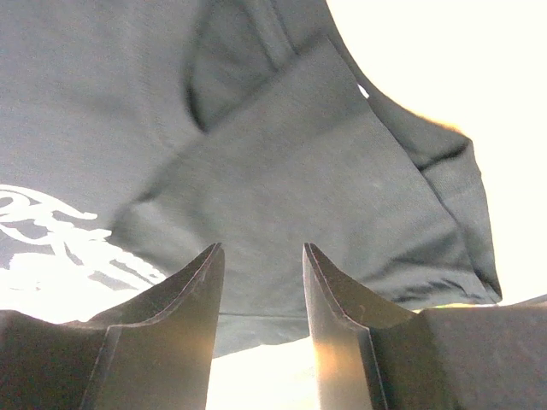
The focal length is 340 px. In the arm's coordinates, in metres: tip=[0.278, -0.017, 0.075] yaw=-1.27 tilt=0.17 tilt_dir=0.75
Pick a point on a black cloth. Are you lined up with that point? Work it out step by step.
Black cloth: at (217, 113)
Going straight down, the gripper lands at: (272, 168)
Gap right in the picture ~ -0.028 m
Gap up in the picture ~ 0.035 m
Picture right, in the arm's axes = (cos(yaw), sin(yaw)) = (cos(-1.27), sin(-1.27)) = (0.296, -0.955)
Picture up, in the arm's axes = (-sin(yaw), cos(yaw)) = (0.955, 0.296)
Move = gap right * picture right + gap up * picture up = -0.028 * (0.296, -0.955) + 0.035 * (0.955, 0.296) = (0.025, 0.037) m
Target = tip + move = (0.278, -0.017) + (0.025, 0.037) = (0.303, 0.020) m
Length of the move = sqrt(0.025**2 + 0.037**2) = 0.045 m
Lined up (within 0.02 m)? 0.045 >= 0.02, so no
